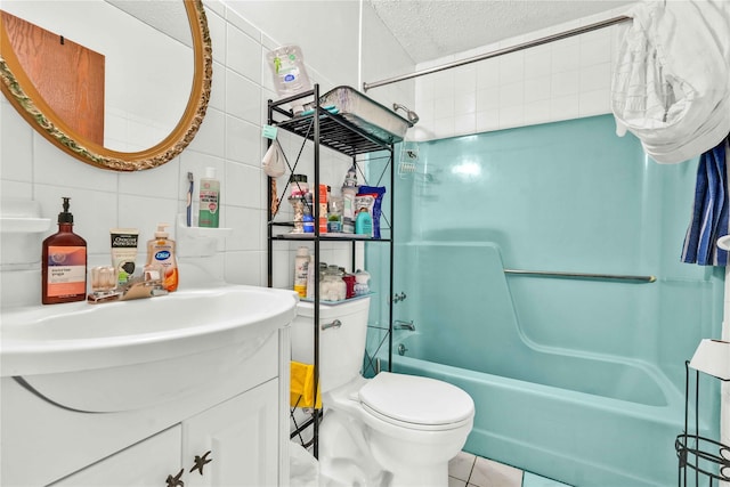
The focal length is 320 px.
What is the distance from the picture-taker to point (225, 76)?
39.7 inches

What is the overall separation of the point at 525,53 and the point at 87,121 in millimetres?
2316

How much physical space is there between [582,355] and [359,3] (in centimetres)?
229

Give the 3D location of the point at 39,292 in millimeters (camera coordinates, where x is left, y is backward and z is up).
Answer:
(641, -633, -97)

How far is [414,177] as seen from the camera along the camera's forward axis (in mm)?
2254

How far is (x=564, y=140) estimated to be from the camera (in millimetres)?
1913

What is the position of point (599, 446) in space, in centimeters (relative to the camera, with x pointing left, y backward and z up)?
(-90, -123, -78)

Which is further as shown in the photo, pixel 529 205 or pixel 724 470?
pixel 529 205

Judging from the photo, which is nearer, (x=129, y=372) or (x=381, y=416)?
(x=129, y=372)

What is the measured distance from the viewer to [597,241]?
5.98 feet

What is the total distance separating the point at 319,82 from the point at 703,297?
2.06 meters

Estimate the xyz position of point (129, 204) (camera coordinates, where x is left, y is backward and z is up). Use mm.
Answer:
(567, -773, 93)

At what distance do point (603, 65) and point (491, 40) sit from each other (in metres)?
0.69

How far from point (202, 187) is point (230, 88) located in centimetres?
37

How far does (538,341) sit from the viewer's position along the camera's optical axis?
190 cm

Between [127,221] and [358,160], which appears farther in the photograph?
[358,160]

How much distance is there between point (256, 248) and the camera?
3.67 ft

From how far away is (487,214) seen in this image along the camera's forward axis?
6.80 feet

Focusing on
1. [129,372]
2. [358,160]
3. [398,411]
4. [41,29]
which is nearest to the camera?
[129,372]

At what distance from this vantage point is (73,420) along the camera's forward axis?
406mm

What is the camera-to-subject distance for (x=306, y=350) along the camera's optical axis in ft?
3.70

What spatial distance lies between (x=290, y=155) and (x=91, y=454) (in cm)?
105

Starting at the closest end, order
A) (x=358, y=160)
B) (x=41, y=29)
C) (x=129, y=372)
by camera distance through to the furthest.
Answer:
(x=129, y=372) < (x=41, y=29) < (x=358, y=160)
